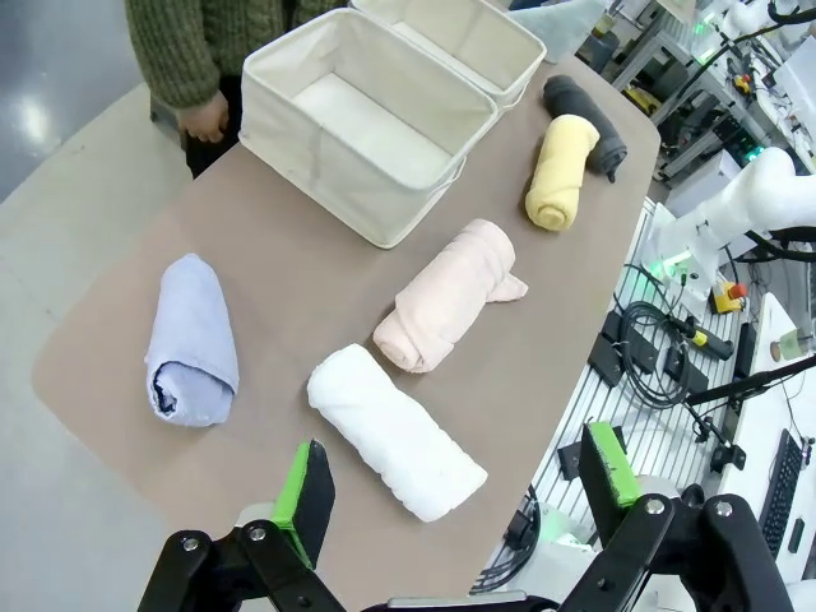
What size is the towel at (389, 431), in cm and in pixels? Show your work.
True size ≈ 20.7 cm
Endpoints: (323, 362), (459, 504)
Apparent size = √((459 - 323)² + (504 - 362)²) = 197 px
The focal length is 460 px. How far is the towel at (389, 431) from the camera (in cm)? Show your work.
Depth = focal length × true size / apparent size = 460 × 20.7 / 197 = 48.3 cm
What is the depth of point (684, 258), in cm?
92.0
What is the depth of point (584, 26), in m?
0.794
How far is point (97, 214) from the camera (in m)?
1.332
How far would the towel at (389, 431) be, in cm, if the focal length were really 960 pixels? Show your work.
Depth = focal length × true size / apparent size = 960 × 20.7 / 197 = 100.9 cm
